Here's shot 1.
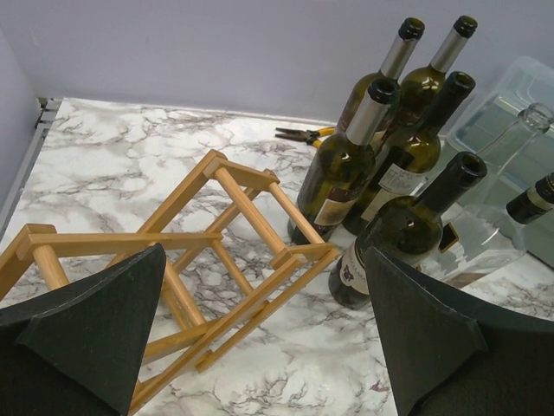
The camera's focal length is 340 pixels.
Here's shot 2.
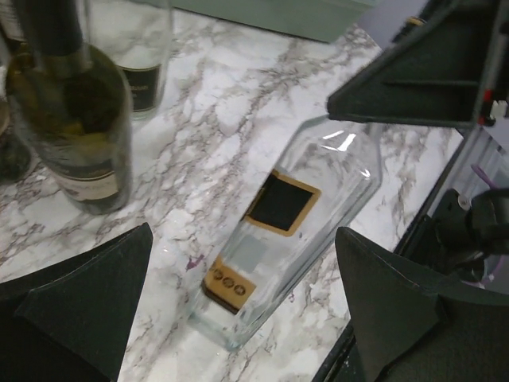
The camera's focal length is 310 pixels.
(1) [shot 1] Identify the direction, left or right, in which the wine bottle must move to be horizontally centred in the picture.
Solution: left
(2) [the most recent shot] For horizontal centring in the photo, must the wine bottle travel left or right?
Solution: right
